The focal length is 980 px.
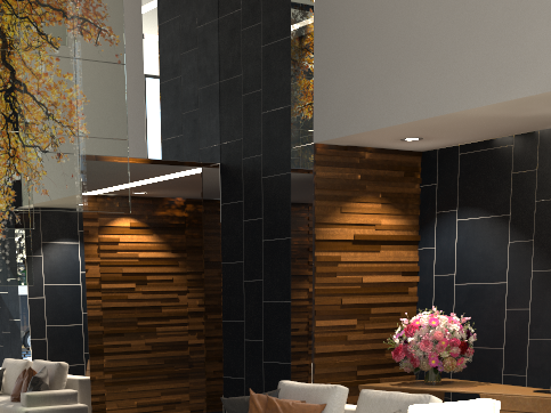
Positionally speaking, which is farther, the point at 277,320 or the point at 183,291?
the point at 183,291

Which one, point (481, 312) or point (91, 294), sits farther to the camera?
point (91, 294)

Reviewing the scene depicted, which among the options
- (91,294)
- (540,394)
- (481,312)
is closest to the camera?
(540,394)

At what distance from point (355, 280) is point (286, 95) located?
67.1 inches

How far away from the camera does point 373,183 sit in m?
9.47

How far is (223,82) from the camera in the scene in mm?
10129

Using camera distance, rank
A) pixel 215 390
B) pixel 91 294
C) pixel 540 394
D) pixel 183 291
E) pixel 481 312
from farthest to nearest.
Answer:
pixel 183 291
pixel 91 294
pixel 215 390
pixel 481 312
pixel 540 394

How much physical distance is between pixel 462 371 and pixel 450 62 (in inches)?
111

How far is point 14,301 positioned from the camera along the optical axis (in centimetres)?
860

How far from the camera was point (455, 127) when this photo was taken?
28.0 ft

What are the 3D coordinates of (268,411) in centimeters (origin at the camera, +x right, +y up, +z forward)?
(-3, -150, 743)

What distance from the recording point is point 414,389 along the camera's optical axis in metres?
8.37

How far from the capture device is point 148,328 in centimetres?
1282

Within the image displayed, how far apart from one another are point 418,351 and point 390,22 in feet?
8.37

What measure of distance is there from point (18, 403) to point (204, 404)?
5.03 metres

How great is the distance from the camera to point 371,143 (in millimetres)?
9200

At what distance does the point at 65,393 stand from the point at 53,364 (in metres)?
0.29

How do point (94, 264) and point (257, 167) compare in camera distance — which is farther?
point (94, 264)

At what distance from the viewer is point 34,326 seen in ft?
28.5

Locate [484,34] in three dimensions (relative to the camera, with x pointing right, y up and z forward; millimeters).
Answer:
(1427, 1112, 7713)

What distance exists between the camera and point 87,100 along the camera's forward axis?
323 inches

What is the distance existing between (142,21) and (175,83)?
60cm

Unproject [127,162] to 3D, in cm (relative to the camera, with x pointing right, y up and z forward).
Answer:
(-120, 35, 839)
